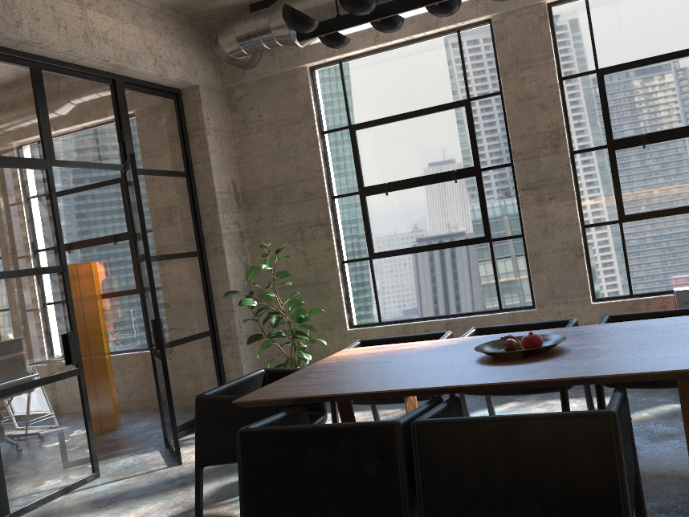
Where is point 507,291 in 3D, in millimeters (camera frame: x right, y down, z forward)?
(1432, 292, 6193)

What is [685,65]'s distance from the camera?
18.0 ft

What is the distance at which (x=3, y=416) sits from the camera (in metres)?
4.66

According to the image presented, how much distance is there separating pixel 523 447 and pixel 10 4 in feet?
14.6

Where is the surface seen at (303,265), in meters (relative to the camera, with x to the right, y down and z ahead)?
(-0.40, 0.07, 6.91)

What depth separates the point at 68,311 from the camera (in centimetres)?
526

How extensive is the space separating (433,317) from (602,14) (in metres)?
2.94

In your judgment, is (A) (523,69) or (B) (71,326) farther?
(A) (523,69)

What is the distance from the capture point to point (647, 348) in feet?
9.81

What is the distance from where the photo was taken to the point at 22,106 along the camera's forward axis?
16.8ft

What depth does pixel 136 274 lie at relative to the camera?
782 centimetres

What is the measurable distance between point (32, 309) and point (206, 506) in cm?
188

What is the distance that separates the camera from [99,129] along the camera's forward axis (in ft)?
19.0

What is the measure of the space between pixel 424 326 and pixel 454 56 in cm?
242

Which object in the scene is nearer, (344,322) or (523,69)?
(523,69)

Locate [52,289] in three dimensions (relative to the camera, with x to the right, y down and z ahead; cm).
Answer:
(-208, 22, 515)

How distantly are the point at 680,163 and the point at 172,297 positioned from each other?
4396mm

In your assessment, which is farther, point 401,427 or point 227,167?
point 227,167

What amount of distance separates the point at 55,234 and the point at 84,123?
985 millimetres

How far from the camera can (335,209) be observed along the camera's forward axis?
6.81 meters

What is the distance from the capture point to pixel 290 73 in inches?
268

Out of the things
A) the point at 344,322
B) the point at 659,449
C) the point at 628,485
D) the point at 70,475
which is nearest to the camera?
the point at 628,485

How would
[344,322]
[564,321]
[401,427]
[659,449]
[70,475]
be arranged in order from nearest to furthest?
[401,427]
[659,449]
[564,321]
[70,475]
[344,322]
